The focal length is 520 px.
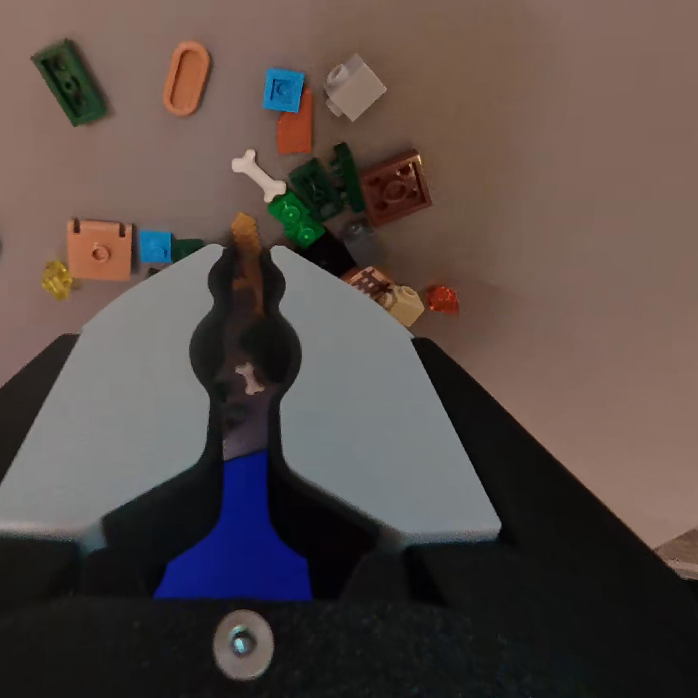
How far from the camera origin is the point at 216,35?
0.098 m

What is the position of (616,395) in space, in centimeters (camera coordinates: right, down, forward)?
(10.0, 1.5, 23.1)

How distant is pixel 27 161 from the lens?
106 millimetres

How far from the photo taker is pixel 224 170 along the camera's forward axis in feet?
0.395

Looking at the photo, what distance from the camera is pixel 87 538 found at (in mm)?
60

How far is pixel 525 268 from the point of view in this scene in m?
0.168

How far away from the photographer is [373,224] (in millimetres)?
138

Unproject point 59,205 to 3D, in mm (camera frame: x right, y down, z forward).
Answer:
(-74, -36, 116)

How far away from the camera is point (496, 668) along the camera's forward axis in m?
0.055

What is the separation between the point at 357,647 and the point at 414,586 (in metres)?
0.015

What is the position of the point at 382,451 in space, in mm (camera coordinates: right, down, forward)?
(3, 14, 78)

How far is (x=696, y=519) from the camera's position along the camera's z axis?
336 mm

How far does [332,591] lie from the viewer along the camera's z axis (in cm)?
16.0
